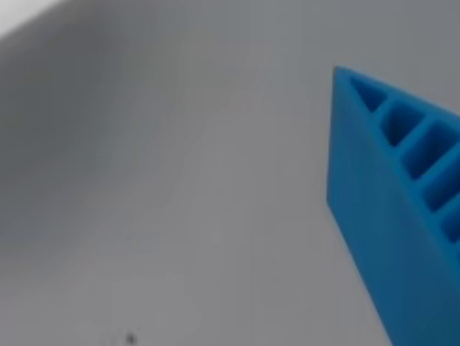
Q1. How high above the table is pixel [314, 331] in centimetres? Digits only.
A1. 0.0

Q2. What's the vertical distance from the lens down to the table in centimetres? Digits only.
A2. 27.9

